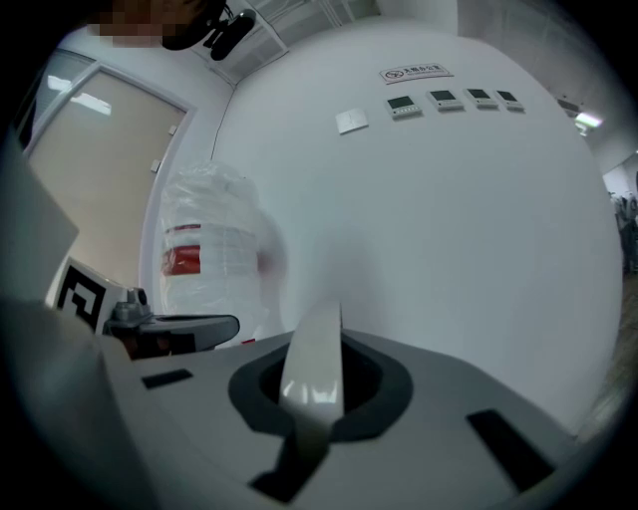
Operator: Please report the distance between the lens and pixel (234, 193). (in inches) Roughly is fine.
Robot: 11 in.
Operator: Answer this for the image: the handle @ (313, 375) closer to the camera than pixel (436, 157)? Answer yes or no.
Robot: Yes.
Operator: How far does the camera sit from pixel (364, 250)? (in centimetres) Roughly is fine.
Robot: 31 cm.
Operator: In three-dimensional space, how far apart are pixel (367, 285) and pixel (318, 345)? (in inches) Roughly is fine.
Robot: 10 in.
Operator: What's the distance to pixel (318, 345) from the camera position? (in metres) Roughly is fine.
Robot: 0.07 m.
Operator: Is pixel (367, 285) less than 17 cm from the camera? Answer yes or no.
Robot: No.
